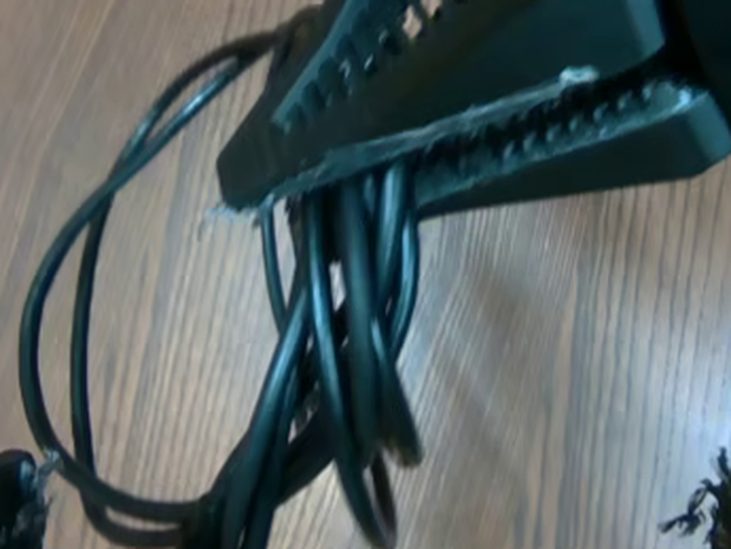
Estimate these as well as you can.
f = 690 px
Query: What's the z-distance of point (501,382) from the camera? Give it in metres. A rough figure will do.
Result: It's about 0.43 m away.
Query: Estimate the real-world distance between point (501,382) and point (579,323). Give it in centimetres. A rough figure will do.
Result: Just about 6 cm.
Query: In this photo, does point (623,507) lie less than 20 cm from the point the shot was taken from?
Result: No.
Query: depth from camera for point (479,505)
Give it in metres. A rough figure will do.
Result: The camera is 0.42 m from point (479,505).
